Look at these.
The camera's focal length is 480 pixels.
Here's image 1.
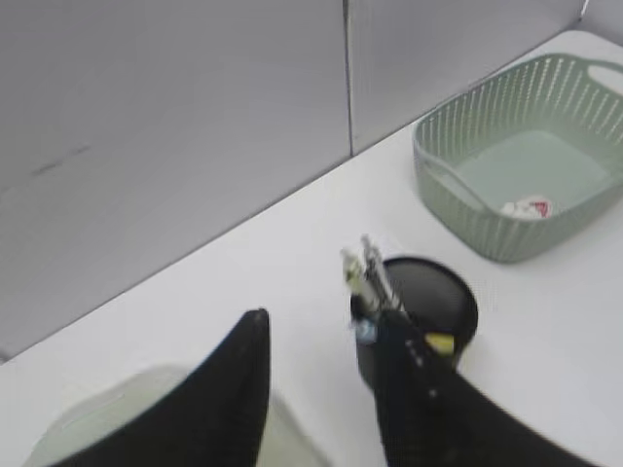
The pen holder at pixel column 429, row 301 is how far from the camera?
33.3 centimeters.
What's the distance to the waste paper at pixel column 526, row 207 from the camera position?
44.2 centimeters.
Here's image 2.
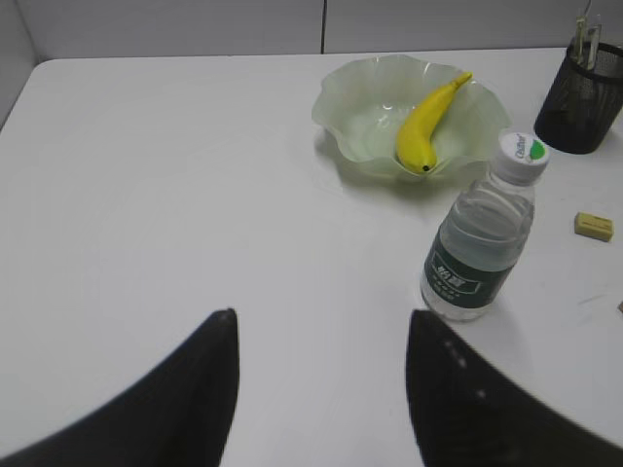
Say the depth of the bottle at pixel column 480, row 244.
33.5 centimeters.
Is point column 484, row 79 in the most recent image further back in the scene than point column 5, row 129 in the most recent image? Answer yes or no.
Yes.
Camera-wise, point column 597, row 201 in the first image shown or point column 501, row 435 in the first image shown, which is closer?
Point column 501, row 435 in the first image shown.
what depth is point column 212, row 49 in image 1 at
34.5 centimeters.
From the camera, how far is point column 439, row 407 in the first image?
7.6 centimeters.
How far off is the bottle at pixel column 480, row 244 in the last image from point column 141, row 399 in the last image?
29.5 centimeters.
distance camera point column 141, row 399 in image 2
7.8 centimeters.
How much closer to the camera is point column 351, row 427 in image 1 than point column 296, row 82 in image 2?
28.7 centimeters.
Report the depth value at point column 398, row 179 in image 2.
52.2 centimeters.
